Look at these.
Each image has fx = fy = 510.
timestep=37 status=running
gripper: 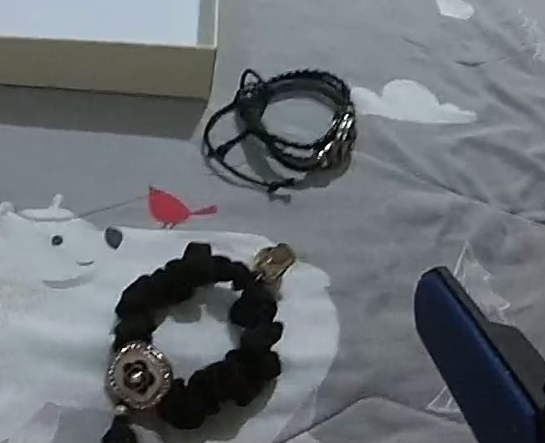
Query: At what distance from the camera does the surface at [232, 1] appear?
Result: 31.8 centimetres
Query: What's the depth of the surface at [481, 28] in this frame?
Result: 35.3 centimetres
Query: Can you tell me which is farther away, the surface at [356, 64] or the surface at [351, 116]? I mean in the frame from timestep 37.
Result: The surface at [356, 64]
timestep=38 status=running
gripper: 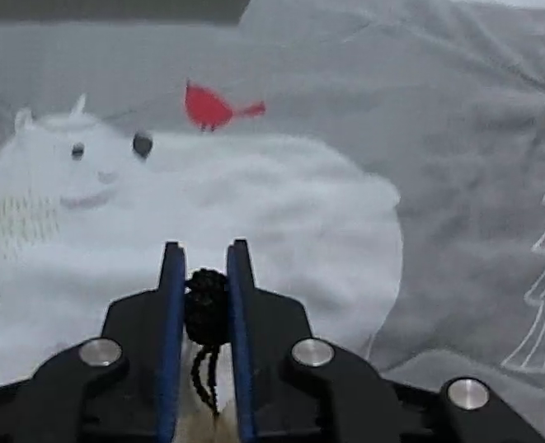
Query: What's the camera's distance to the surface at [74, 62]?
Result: 18.5 centimetres
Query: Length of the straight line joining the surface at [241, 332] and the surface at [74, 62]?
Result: 14.9 centimetres
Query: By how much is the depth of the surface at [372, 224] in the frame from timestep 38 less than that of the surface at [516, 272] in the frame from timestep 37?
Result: 6.3 centimetres
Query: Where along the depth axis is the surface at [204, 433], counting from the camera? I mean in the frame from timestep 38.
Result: 14.0 centimetres
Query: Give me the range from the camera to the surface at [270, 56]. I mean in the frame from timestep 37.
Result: 28.8 centimetres
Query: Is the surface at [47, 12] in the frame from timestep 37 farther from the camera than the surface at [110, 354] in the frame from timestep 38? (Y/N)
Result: Y
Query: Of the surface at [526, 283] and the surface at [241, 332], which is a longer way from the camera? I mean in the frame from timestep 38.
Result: The surface at [526, 283]
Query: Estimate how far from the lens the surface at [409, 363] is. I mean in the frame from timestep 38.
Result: 15.1 centimetres
